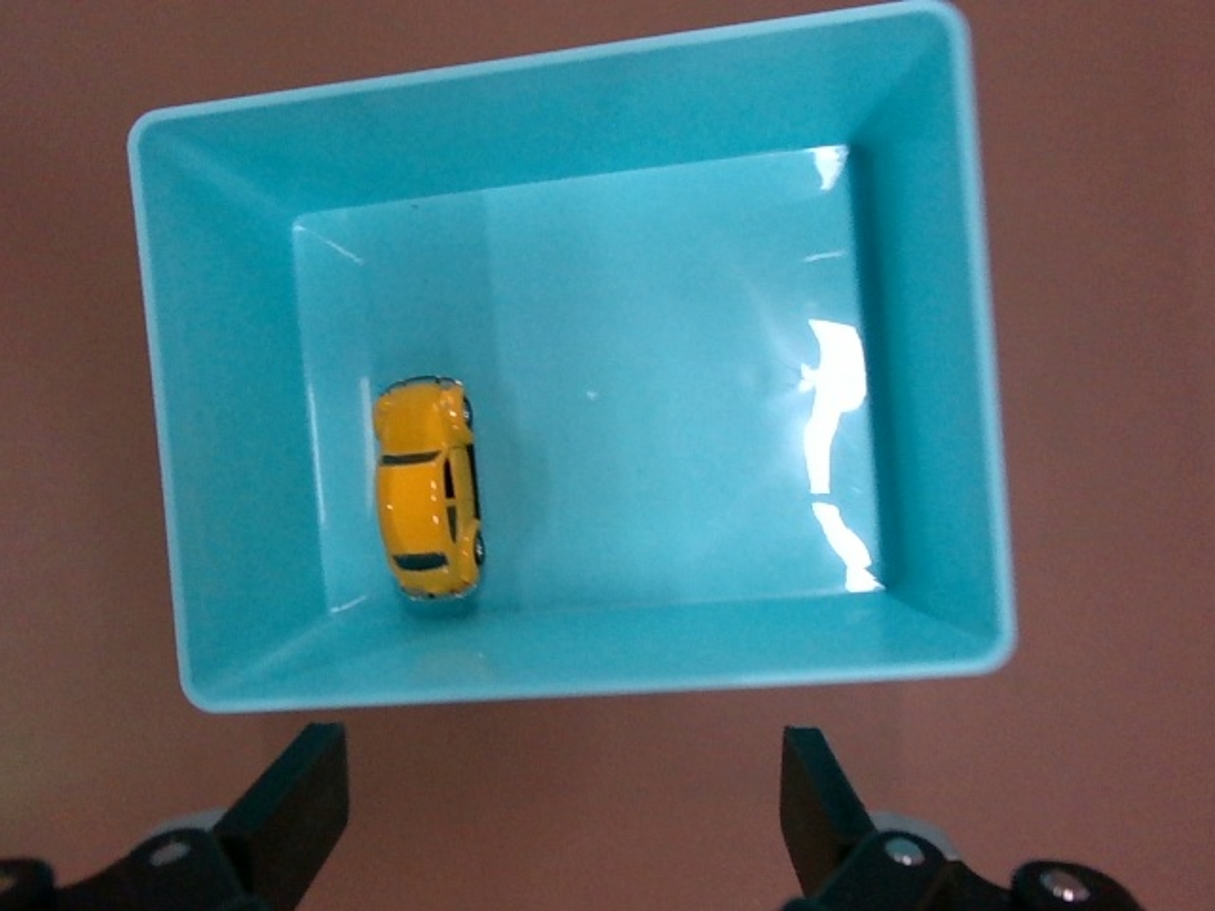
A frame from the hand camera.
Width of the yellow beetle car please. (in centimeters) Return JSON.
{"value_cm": 4.7}
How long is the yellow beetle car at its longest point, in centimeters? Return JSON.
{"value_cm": 10.6}
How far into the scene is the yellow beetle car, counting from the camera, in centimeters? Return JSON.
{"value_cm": 35.2}
